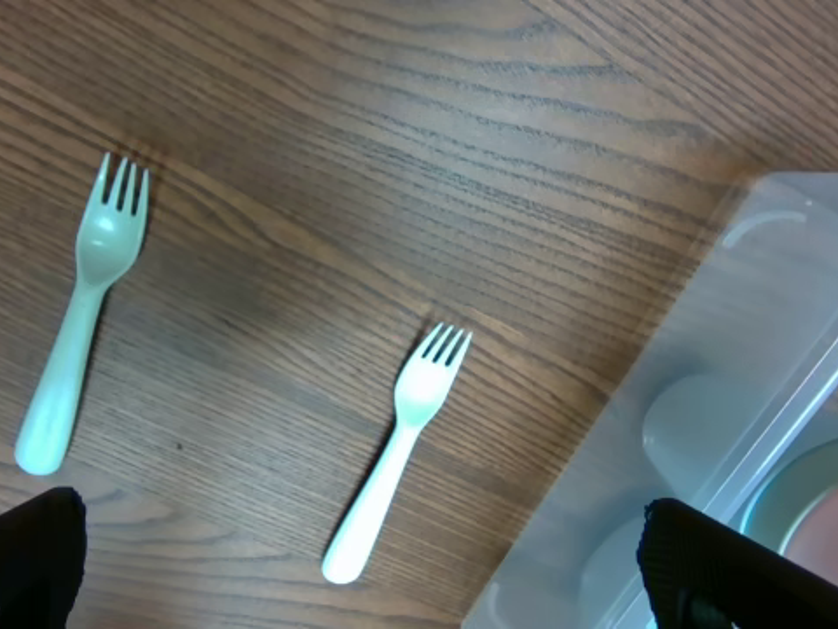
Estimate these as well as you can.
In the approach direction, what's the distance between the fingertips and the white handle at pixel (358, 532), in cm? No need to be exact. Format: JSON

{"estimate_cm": 15}

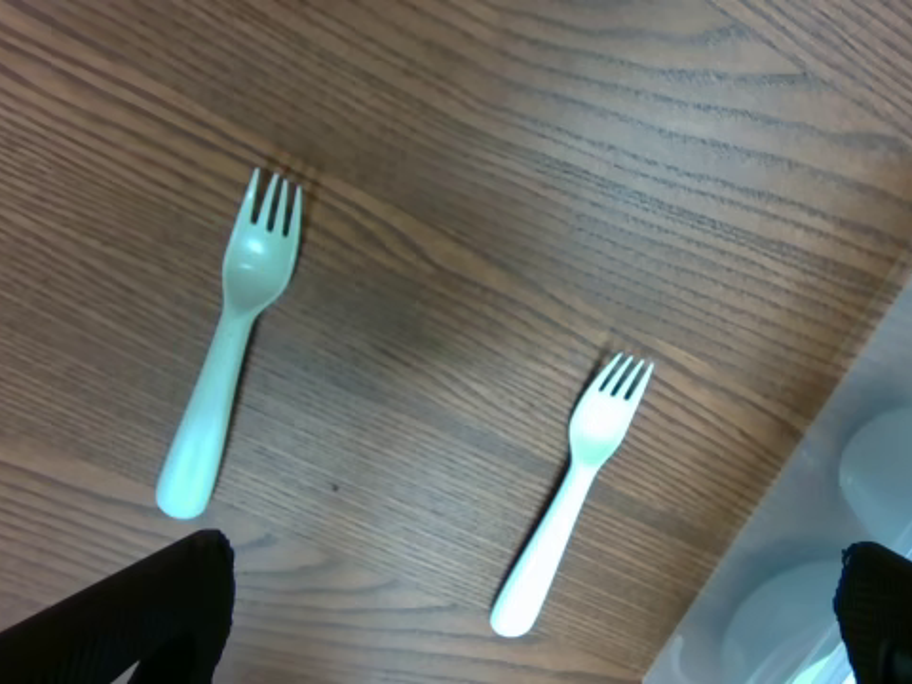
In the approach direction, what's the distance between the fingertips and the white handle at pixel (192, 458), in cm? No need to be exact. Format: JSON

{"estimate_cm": 14}

